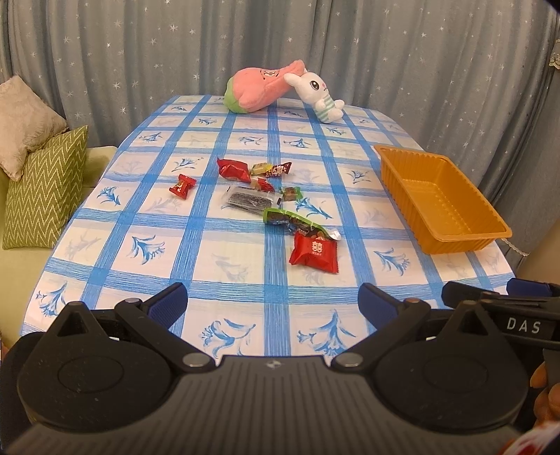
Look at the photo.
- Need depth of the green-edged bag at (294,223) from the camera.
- Its depth is about 35.0cm.
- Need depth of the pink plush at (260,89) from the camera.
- Its depth is about 62.1cm.
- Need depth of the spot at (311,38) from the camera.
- Its depth is about 70.8cm.
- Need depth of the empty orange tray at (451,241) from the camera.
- Its depth is about 29.5cm.
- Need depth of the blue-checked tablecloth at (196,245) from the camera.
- Its depth is about 33.6cm.
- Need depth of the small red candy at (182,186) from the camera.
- Its depth is about 39.8cm.
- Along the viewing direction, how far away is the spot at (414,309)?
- Roughly 8.1cm.
